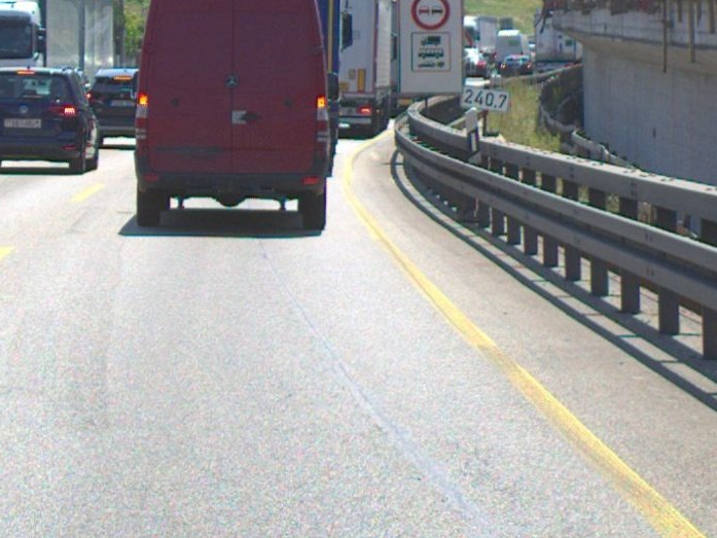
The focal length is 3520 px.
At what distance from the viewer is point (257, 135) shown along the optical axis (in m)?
34.7

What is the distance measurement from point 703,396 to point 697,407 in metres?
0.72

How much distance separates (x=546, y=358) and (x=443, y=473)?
5.77 meters

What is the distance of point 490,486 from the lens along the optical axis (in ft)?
45.1

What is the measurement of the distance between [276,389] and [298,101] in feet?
56.2

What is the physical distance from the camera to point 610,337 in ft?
70.9

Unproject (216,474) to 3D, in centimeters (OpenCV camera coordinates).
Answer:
(-55, 80, 1381)

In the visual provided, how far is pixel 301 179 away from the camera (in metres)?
34.7

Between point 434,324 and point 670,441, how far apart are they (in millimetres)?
7554

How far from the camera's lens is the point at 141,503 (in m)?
12.8

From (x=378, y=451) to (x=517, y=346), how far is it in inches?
227

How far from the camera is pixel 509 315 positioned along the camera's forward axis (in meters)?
23.8

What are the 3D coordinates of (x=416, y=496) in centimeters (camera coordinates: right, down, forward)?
(22, 85, 1333)

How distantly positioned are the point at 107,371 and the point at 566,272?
11350 millimetres

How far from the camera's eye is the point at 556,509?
13080mm

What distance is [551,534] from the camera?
12.2 meters

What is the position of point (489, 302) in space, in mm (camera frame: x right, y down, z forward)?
(920, 240, 25056)

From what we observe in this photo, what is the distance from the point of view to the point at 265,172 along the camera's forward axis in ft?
114
